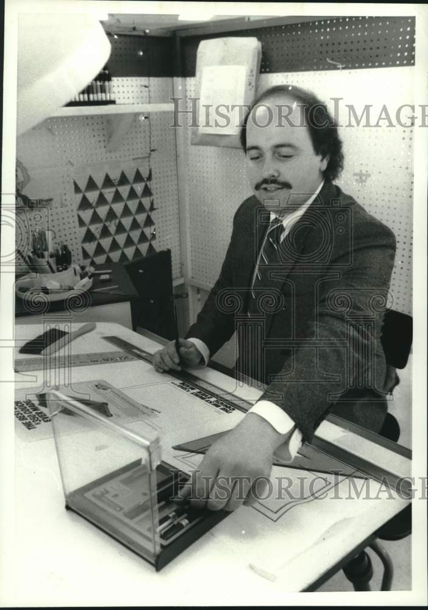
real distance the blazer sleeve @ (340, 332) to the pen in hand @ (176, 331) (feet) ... 1
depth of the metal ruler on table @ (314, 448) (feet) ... 6
